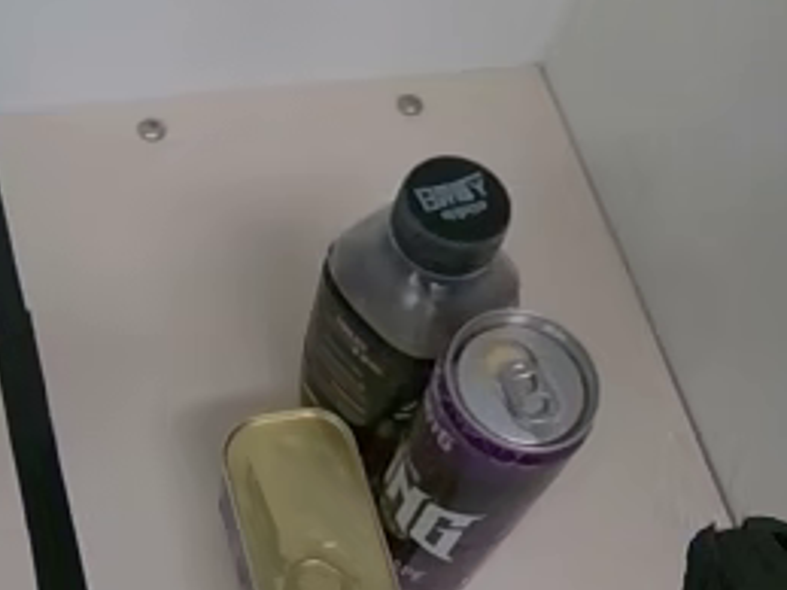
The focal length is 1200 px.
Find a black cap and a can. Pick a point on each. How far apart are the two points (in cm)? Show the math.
Black cap: pixel (454, 205), depth ~ 41.2 cm
Can: pixel (505, 412), depth ~ 39.9 cm
Offset in the image plane ~ 7.4 cm
Depth offset = 41.2 - 39.9 = 1.3 cm
Straight-line distance = sqrt(offset in the image plane**2 + depth offset**2) = sqrt(7.4**2 + 1.3**2) = 7.5 cm
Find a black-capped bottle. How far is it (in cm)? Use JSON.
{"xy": [417, 266], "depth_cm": 42.0}
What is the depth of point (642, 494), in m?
0.571
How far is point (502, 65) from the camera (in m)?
0.668
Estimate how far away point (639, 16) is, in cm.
57.9
